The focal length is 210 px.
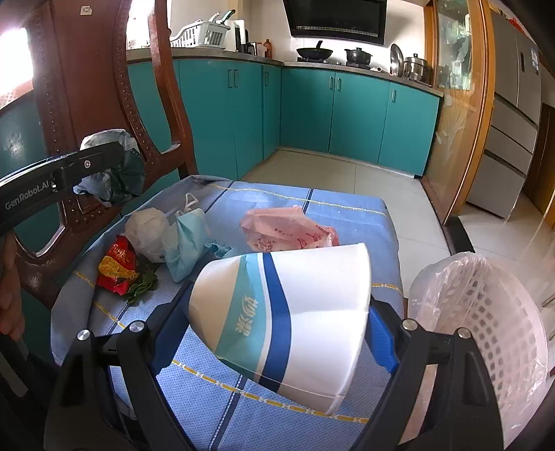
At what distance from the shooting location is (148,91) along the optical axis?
19.33 inches

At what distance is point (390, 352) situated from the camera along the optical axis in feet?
0.203

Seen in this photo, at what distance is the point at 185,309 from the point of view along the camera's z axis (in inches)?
3.71

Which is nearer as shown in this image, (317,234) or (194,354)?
(194,354)

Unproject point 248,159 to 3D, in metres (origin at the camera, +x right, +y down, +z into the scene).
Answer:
(-0.168, -0.424, 1.328)

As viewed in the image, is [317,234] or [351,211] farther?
[351,211]

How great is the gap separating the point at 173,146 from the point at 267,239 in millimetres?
290

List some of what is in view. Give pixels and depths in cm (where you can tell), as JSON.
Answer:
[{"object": "pink plastic bag", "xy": [284, 232], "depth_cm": 24.0}, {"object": "white crumpled wad", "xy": [147, 232], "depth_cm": 23.1}, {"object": "red snack wrapper", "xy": [116, 265], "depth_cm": 22.9}, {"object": "white paper cup", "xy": [295, 312], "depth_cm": 9.3}, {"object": "white lattice bin", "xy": [486, 312]}, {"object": "teal face mask", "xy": [187, 239], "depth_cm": 22.9}]

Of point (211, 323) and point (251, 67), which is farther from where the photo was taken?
point (251, 67)

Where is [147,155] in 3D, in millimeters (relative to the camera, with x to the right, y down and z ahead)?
(-216, -118, 301)

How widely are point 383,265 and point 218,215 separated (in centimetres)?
26.7

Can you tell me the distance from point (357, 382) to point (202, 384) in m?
0.141

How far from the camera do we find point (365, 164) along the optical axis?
1.634 metres

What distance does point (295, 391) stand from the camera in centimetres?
7.3

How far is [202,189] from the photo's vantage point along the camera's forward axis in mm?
424

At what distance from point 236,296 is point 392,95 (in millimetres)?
1752

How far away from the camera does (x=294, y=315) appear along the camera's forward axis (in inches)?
3.63

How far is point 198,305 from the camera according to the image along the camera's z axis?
0.098 metres
